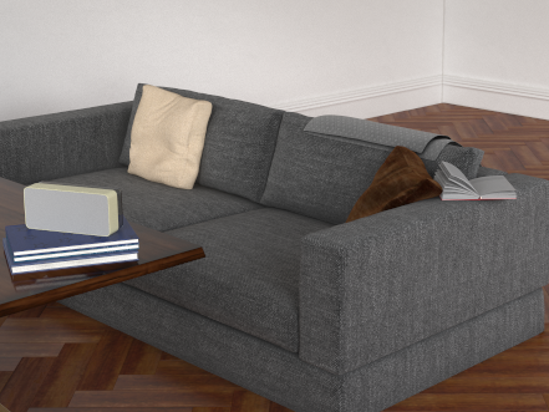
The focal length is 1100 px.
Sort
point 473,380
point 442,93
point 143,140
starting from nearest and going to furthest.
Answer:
1. point 473,380
2. point 143,140
3. point 442,93

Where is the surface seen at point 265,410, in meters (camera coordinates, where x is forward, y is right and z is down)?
(3.90, -0.03, 0.71)

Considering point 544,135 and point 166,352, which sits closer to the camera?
point 166,352

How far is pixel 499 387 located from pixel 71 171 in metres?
2.65

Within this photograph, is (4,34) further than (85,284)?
Yes

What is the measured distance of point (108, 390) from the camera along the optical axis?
407 cm

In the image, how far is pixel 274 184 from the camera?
16.4 ft

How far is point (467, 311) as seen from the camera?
4.12 metres

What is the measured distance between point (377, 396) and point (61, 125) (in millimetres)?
2516

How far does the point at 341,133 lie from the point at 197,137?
34.2 inches

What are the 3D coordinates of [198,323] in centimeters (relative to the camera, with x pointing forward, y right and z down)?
(421, -28, 44)

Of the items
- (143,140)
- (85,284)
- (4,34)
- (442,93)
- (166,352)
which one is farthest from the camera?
(442,93)

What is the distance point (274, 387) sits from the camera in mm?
3936

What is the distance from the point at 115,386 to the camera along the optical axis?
411 cm

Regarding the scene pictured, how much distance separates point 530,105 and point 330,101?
165 cm

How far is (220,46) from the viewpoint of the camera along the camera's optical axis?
7.66 m

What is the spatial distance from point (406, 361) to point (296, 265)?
563 millimetres

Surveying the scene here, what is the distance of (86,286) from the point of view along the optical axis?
9.83 feet

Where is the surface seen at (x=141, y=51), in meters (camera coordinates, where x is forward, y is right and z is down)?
(7.21, -0.87, -1.01)

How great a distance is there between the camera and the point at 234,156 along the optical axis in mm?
5190

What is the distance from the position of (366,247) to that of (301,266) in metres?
0.23

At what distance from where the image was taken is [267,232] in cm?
460

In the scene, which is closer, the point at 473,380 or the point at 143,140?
the point at 473,380
